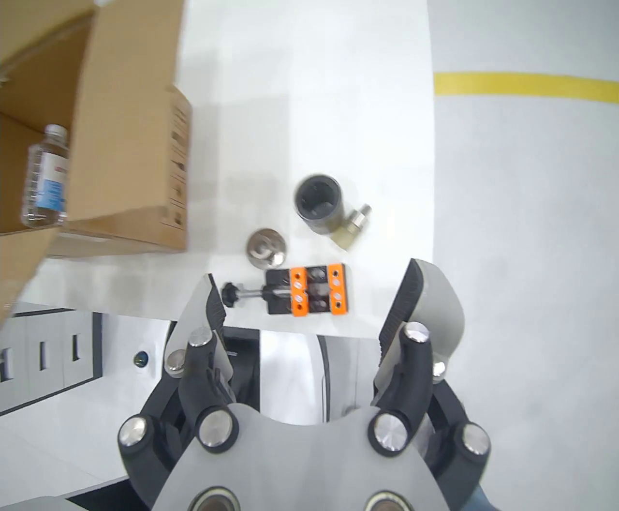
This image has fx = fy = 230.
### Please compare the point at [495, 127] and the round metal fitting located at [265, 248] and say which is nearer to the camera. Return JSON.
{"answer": "round metal fitting located at [265, 248]"}

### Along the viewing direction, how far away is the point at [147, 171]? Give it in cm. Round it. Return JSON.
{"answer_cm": 17}

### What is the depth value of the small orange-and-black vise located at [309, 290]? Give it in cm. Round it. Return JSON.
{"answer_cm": 29}

